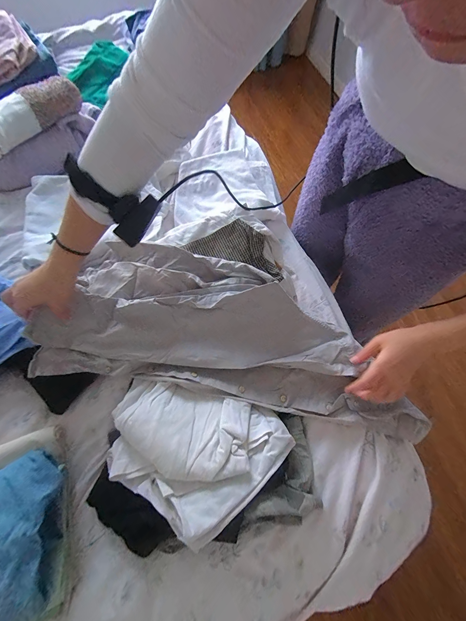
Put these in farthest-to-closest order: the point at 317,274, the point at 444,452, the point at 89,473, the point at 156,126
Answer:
the point at 444,452 → the point at 317,274 → the point at 89,473 → the point at 156,126

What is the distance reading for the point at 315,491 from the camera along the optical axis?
0.426 m

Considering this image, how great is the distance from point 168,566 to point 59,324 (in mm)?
422

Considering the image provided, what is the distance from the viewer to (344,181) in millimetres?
453

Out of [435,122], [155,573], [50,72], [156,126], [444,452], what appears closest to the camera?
[435,122]

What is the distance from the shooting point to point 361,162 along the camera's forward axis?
1.342ft

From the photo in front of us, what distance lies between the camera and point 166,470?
1.286 feet

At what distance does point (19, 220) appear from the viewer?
0.627m

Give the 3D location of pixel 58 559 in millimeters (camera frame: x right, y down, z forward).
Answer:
(-254, 363, 381)

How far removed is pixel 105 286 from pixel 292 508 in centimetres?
49.8

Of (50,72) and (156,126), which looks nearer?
(156,126)

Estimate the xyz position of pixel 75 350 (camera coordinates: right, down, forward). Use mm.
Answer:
(-277, 70, 460)

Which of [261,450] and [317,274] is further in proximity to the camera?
[317,274]

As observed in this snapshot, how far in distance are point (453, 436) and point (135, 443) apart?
140.4 centimetres

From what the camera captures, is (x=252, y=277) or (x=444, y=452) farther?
(x=444, y=452)

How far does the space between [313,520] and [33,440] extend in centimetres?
48.7

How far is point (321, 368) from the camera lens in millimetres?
464

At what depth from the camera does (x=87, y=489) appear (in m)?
0.447

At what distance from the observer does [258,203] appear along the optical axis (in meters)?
0.593

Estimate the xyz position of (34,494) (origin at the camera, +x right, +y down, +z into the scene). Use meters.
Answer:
(-0.277, 0.256, 0.365)

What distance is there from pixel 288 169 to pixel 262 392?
1733 mm

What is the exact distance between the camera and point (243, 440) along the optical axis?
0.424 meters

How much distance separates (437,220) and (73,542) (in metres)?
0.776
